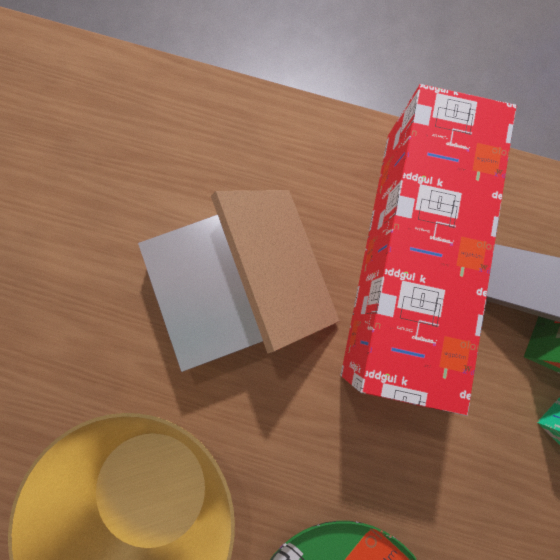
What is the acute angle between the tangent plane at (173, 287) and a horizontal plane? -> 0°
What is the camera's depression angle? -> 84°
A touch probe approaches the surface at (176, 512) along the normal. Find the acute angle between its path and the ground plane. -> 90°
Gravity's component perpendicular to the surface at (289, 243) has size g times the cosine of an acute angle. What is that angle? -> 42°
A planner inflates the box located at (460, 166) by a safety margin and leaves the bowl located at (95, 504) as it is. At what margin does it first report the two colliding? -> 11.6 centimetres
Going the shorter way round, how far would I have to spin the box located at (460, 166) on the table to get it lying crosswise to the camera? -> 78°
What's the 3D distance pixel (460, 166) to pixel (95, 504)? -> 41.3 centimetres
